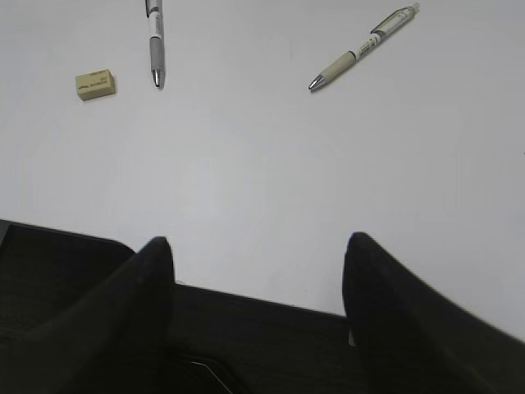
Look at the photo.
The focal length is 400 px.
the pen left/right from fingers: Right 4.2 inches.
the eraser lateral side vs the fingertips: Left.
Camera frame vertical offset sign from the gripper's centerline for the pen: Up.
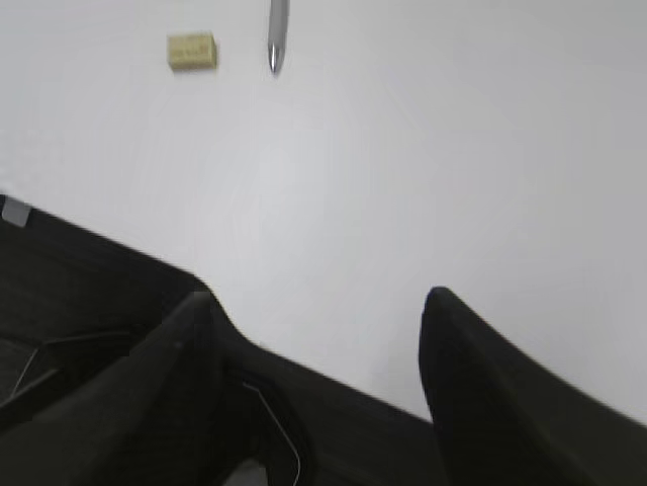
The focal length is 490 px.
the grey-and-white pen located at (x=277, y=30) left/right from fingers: Left 1.0 inches.
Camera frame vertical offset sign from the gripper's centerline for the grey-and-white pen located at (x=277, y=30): Up.
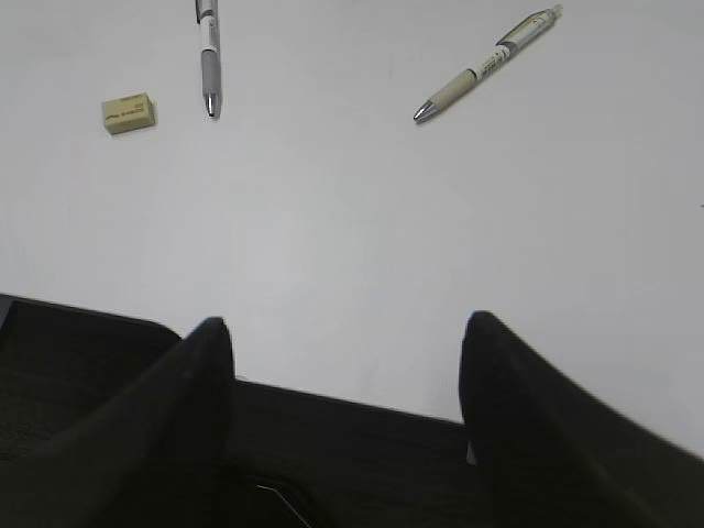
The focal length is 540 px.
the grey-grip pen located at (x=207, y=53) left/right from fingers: Left 3.8 inches.
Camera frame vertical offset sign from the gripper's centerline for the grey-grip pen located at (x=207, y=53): Up.
